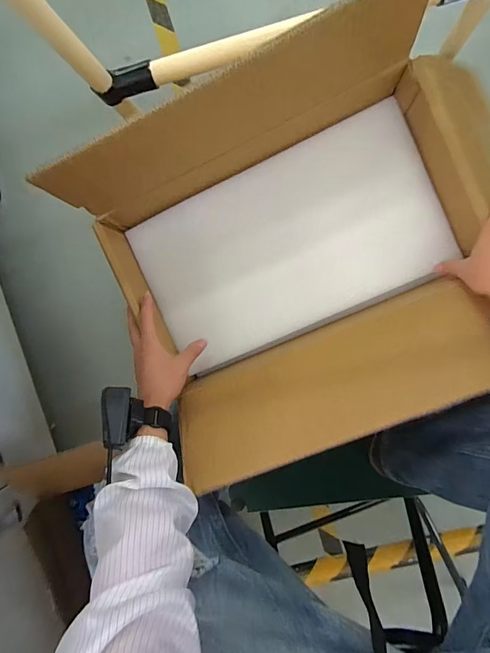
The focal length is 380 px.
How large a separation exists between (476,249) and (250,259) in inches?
12.13

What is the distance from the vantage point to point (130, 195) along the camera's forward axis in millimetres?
513

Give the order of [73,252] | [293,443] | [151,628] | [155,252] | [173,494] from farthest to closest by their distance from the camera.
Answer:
[73,252] → [155,252] → [293,443] → [173,494] → [151,628]

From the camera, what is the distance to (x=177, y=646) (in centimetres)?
31.1

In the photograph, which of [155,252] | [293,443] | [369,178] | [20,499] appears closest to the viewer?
[293,443]

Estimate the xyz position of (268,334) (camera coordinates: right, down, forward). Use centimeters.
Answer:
(3.8, 1.2, 60.9)

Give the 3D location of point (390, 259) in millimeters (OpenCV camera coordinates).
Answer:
(217, -100, 562)

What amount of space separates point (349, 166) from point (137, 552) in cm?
55.4

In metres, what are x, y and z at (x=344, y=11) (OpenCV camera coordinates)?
(0.095, -0.301, 0.359)

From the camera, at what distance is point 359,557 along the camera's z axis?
0.537 m

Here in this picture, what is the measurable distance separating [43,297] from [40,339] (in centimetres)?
11.3

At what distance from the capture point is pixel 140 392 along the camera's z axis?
51.6 centimetres

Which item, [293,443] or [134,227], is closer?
[293,443]

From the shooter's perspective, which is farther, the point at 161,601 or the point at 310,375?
the point at 310,375

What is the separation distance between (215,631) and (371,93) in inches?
28.06

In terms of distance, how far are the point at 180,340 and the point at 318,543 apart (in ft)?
2.309

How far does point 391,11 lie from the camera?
0.383m

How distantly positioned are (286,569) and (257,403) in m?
0.241

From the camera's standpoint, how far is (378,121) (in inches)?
21.64

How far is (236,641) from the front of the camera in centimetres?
42.3

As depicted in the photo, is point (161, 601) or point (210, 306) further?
point (210, 306)

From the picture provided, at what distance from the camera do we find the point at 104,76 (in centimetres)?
46.3

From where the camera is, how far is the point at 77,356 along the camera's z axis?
1018 millimetres
